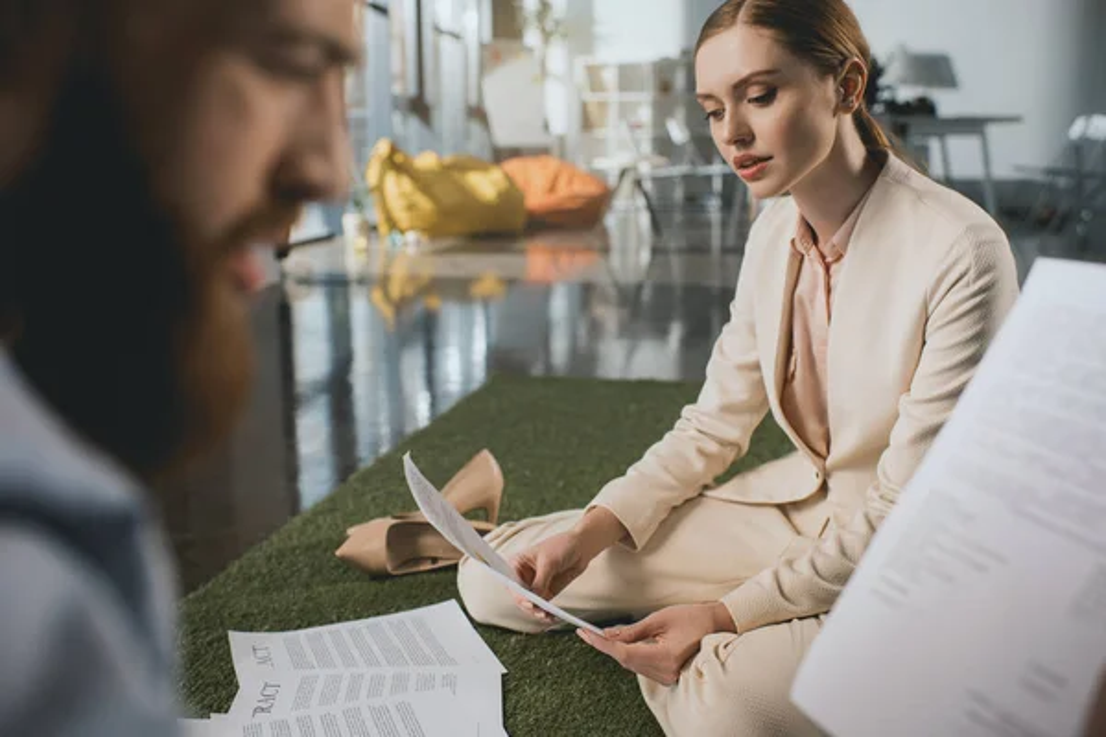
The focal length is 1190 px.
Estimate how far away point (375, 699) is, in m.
1.29
